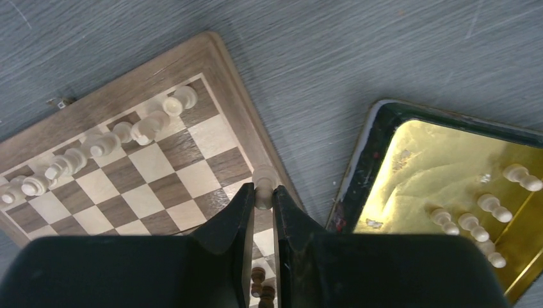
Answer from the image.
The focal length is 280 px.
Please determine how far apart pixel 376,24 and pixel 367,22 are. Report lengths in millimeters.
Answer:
7 mm
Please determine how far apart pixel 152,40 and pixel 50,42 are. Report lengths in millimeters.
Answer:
86 mm
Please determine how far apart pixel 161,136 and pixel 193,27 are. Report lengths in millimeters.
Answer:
90 mm
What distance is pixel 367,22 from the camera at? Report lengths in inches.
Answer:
8.1 in
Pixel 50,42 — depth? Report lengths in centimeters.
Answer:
22.5 cm
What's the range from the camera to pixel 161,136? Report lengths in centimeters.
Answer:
22.7 cm
